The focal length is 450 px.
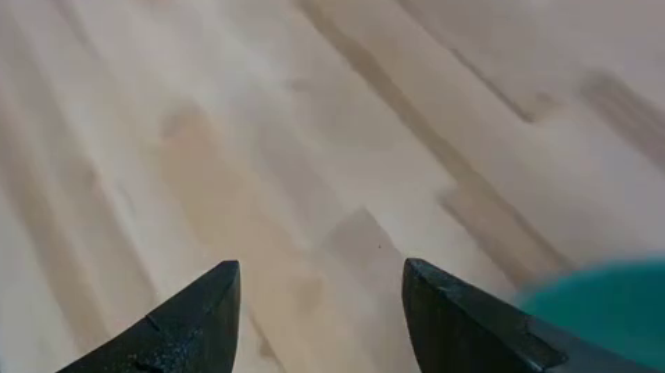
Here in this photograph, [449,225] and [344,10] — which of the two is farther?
[344,10]

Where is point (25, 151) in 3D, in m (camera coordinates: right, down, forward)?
(-0.241, -0.028, 0.334)

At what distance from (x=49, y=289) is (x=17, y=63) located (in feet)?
0.648

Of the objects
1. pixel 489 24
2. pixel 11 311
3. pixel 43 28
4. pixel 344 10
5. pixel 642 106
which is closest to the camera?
pixel 642 106

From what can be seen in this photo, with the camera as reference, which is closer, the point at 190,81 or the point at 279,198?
the point at 279,198

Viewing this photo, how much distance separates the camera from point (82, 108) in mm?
326

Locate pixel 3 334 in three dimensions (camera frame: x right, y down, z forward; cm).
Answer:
(-24.1, 10.9, 30.3)

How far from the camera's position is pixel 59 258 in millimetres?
303

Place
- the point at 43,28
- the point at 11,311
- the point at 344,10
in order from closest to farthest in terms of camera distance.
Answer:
the point at 344,10, the point at 11,311, the point at 43,28

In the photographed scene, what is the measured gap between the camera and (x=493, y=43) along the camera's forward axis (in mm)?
249

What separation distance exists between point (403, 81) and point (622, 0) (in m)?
0.107

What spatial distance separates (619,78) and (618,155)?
3.8 centimetres

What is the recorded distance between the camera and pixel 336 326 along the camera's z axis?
240 millimetres

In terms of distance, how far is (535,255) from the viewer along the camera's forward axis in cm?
22.1

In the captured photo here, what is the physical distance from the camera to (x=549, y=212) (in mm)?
224

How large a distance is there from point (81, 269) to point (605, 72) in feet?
1.080

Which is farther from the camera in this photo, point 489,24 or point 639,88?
point 489,24

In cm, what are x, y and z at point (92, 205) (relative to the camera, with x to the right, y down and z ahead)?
(-16.9, 1.3, 30.4)

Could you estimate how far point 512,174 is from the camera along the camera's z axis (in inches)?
9.15

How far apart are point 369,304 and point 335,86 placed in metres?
0.126

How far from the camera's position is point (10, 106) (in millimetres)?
351

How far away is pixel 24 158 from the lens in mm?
333
